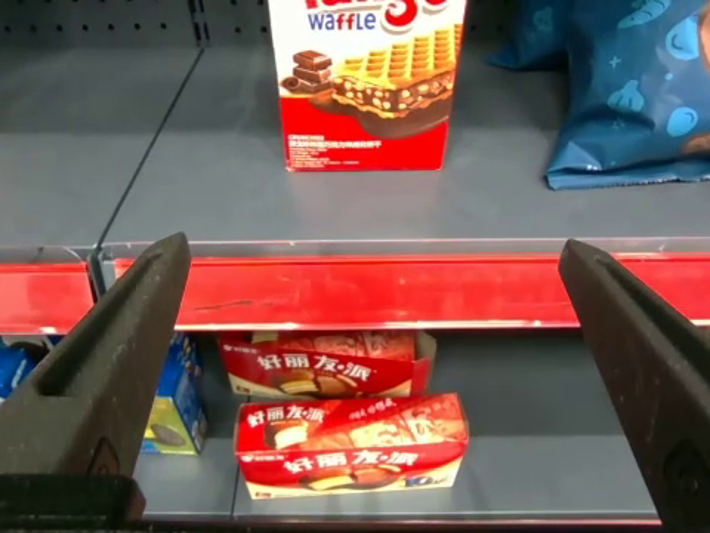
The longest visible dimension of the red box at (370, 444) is 9.5 in.
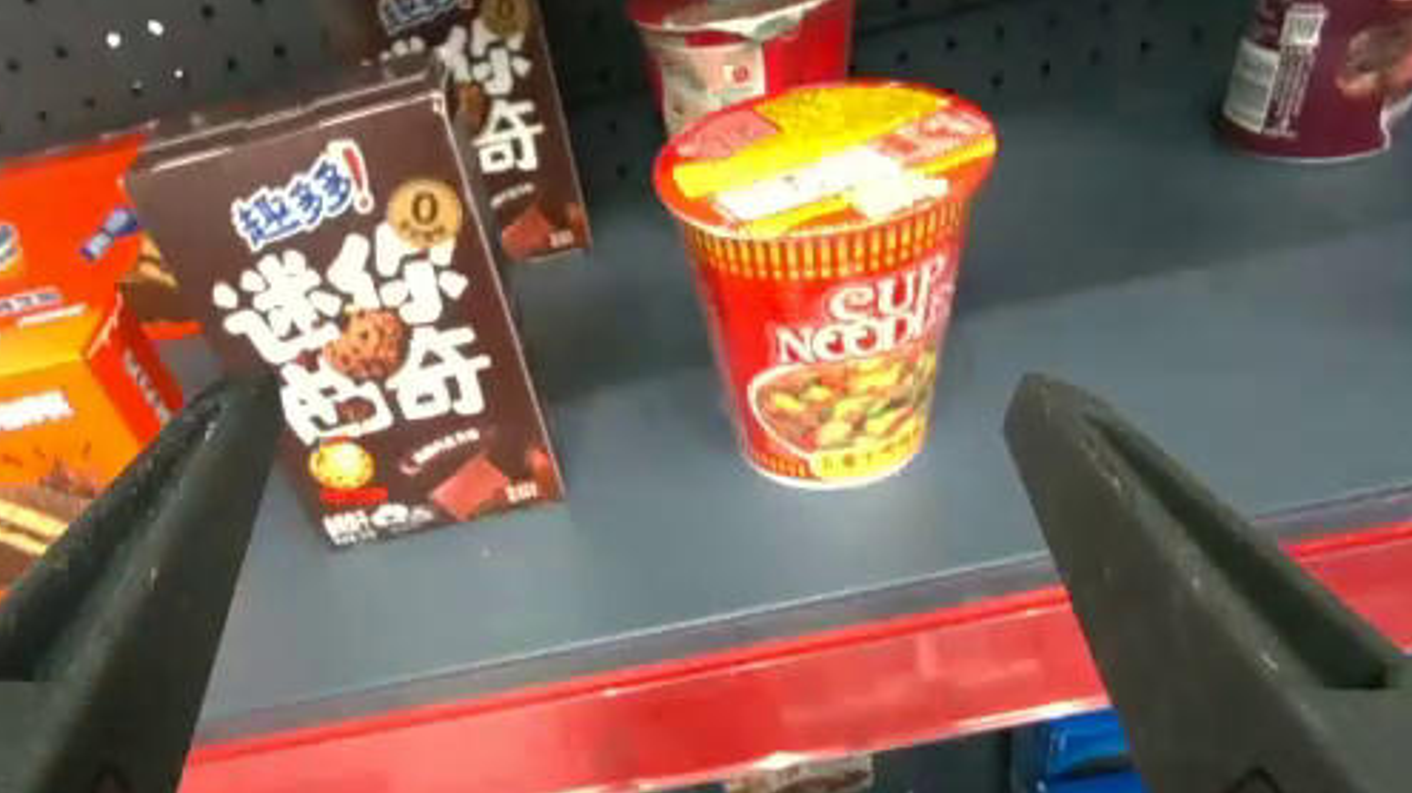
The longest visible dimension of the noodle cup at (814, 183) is 4.8 in.
